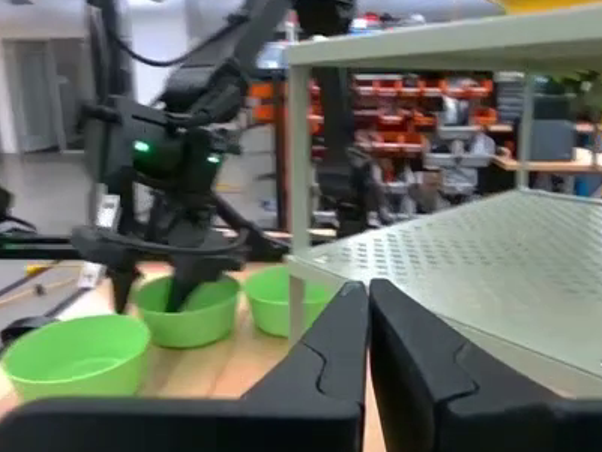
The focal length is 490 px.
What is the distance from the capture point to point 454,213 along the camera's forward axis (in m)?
0.438

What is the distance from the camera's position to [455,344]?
0.238 feet

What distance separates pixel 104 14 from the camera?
0.734m

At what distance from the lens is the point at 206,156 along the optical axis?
48.4cm

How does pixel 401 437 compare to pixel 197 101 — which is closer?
pixel 401 437

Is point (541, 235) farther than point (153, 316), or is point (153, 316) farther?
point (153, 316)

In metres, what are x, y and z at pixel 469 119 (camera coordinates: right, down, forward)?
(0.900, -0.571, 2.557)

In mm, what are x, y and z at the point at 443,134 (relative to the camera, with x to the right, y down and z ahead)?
(757, -486, 2543)

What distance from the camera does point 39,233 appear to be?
2.918ft

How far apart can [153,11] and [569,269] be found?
4.916 meters

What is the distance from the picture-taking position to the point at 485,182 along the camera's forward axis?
265.5 cm

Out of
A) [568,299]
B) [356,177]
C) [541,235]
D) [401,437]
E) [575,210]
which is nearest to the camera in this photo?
[401,437]

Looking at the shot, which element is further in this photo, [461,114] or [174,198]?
[461,114]

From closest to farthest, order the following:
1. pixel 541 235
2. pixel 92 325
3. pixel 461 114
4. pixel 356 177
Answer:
1. pixel 541 235
2. pixel 92 325
3. pixel 356 177
4. pixel 461 114

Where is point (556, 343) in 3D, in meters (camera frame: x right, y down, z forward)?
(0.112, 0.051, 0.209)

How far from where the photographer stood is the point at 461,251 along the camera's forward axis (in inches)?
13.11

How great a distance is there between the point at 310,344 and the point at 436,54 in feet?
0.637

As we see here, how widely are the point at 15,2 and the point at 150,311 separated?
16.360 feet

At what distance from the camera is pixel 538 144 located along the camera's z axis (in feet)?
8.305

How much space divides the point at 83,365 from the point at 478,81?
8.316 ft

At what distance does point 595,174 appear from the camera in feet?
8.131

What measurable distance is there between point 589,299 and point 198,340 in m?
0.395

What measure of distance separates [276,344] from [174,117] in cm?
26.1
